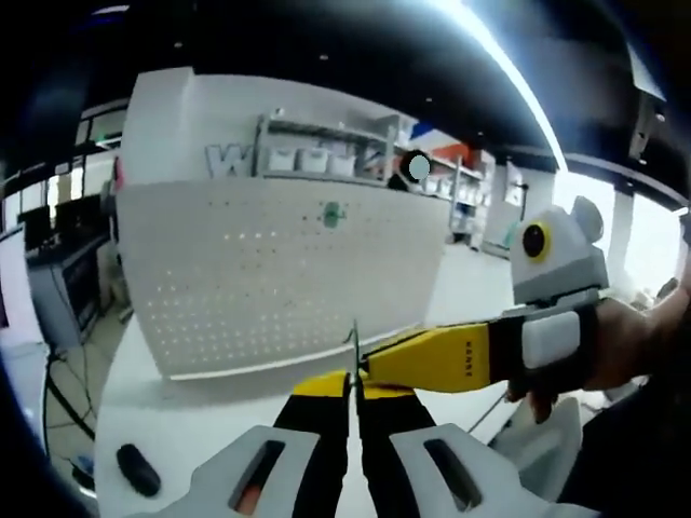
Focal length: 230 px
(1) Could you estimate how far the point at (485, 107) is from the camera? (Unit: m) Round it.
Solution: 2.4 m
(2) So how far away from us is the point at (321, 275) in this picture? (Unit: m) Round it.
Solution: 0.4 m
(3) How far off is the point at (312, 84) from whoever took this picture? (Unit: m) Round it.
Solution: 2.3 m
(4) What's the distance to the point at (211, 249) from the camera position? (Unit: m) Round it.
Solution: 0.3 m
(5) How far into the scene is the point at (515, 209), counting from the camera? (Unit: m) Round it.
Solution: 3.9 m
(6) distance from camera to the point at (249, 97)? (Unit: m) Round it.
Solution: 2.0 m
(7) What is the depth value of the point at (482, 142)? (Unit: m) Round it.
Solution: 3.6 m
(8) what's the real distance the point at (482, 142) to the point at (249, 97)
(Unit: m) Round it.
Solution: 4.2 m
